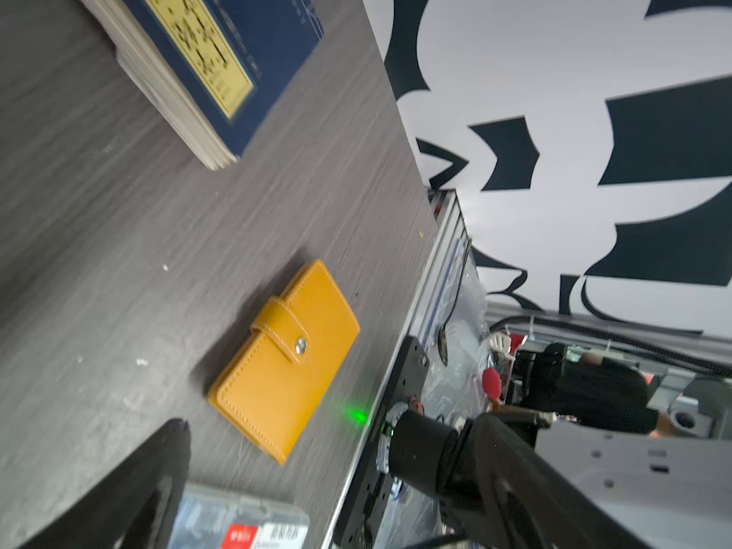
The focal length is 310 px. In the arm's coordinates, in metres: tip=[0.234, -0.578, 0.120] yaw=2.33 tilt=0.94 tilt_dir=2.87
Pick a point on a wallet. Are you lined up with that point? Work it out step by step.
Wallet: pixel (285, 362)
Spot straight below the gripper: (177, 365)
Offset right in the image ~ 0.058 m
Offset up in the image ~ -0.010 m
Image right, in the arm's axes = (cos(yaw), sin(yaw)) = (cos(2.33), sin(2.33)) = (-0.688, 0.725)
Image up, in the arm's axes = (-sin(yaw), cos(yaw)) = (-0.725, -0.688)
Move = offset right * image right + offset up * image up = 0.058 * (-0.688, 0.725) + (-0.010) * (-0.725, -0.688) = (-0.033, 0.049) m
Target = tip + move = (0.234, -0.578) + (-0.033, 0.049) = (0.201, -0.529) m
Length of the move = sqrt((-0.033)**2 + 0.049**2) = 0.059 m
Lined up (within 0.02 m)? 0.059 >= 0.02, so no
